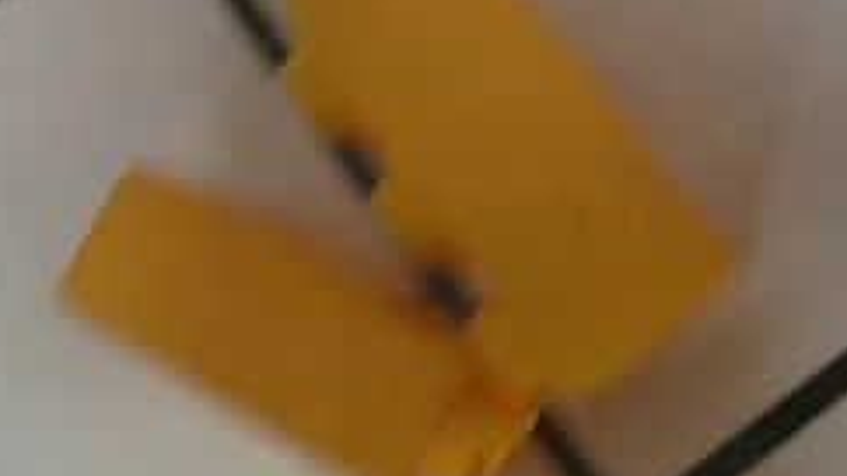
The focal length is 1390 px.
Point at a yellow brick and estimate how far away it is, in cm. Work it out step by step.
Location: (218, 288)
Opposite edges: (259, 417), (348, 266)
Apparent size = sqrt((348 - 259)^2 + (417 - 266)^2) = 175 px
True size ≈ 1.6 cm
Distance = focal length * true size / apparent size = 1390 * 1.6 / 175 = 12.7 cm
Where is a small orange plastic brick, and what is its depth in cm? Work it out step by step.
Location: (519, 183)
Opposite edges: (394, 229), (590, 71)
Apparent size = sqrt((590 - 394)^2 + (229 - 71)^2) = 252 px
True size ≈ 2.4 cm
Distance = focal length * true size / apparent size = 1390 * 2.4 / 252 = 13.2 cm
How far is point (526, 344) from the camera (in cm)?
12.4
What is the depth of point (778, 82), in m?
0.16
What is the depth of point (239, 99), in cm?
16.5
